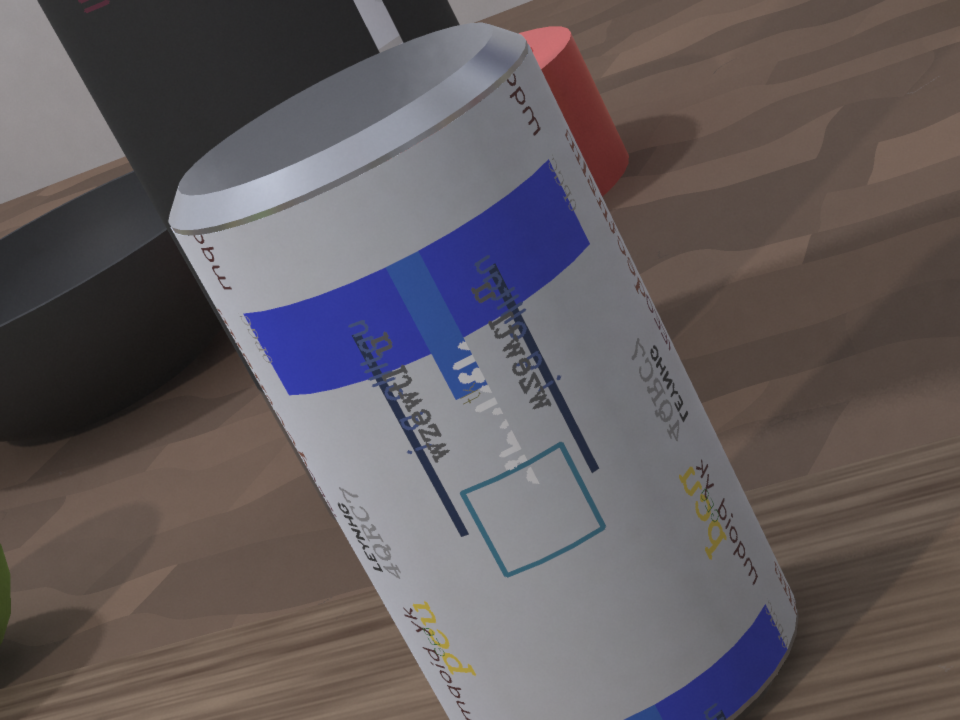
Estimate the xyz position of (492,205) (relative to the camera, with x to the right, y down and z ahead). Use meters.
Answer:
(0.002, -0.024, 0.294)

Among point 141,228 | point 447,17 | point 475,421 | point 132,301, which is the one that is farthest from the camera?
point 141,228

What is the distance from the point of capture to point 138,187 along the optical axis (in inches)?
30.23

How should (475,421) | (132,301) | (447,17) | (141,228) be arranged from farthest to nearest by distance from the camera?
(141,228), (132,301), (447,17), (475,421)

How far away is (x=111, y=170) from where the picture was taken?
3.788 feet

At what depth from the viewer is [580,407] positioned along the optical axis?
304 millimetres

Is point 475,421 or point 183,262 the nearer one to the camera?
point 475,421

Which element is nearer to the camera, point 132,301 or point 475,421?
point 475,421

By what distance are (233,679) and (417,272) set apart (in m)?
0.178

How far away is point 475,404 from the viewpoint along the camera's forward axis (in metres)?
0.299

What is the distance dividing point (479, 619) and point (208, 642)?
165mm

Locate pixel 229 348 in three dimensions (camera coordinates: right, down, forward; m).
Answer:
(-0.090, -0.004, 0.689)

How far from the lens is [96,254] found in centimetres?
77.5

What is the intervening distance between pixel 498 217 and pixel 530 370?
2.5cm

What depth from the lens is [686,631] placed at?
318mm

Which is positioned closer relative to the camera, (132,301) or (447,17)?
(447,17)

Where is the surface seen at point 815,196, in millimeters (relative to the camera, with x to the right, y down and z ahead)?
(96, -47, 548)

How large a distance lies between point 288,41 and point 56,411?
260mm

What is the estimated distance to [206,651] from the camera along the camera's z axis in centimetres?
46.1

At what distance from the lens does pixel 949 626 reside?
1.073 feet

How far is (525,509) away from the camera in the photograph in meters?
0.306

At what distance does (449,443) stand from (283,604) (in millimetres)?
176

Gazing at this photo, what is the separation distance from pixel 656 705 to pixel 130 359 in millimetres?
363
